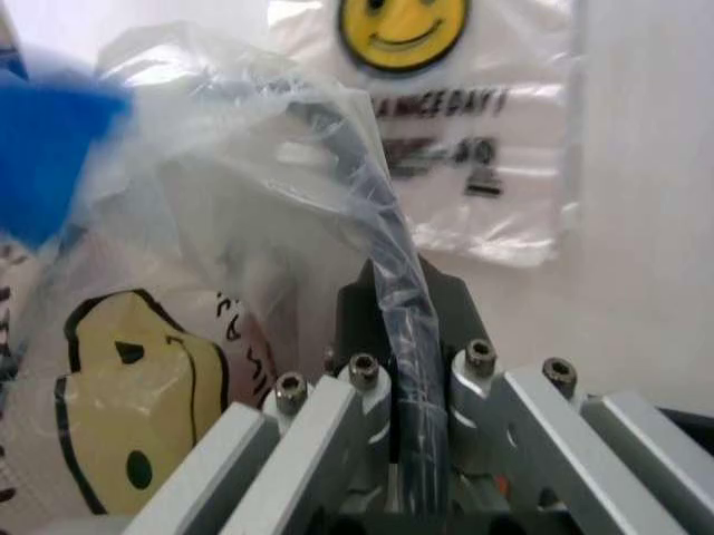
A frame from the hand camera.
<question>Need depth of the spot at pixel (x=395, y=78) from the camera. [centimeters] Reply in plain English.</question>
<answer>The z-distance from the camera to the spot at pixel (x=395, y=78) is 37.8 centimeters.</answer>
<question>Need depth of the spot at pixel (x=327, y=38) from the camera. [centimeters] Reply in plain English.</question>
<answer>The z-distance from the camera to the spot at pixel (x=327, y=38) is 38.5 centimeters.</answer>
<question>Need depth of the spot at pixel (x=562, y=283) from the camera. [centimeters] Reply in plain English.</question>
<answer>The z-distance from the camera to the spot at pixel (x=562, y=283) is 41.0 centimeters.</answer>
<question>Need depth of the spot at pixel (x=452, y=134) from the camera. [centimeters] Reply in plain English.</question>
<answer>The z-distance from the camera to the spot at pixel (x=452, y=134) is 37.7 centimeters.</answer>
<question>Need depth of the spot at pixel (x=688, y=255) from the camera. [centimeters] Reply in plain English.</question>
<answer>The z-distance from the camera to the spot at pixel (x=688, y=255) is 34.7 centimeters.</answer>
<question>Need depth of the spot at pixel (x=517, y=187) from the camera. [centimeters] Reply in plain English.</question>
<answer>The z-distance from the camera to the spot at pixel (x=517, y=187) is 35.0 centimeters.</answer>
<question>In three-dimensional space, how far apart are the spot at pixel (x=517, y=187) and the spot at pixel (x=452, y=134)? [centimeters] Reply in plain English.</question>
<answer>The estimated distance from the spot at pixel (x=452, y=134) to the spot at pixel (x=517, y=187) is 7.7 centimeters.</answer>
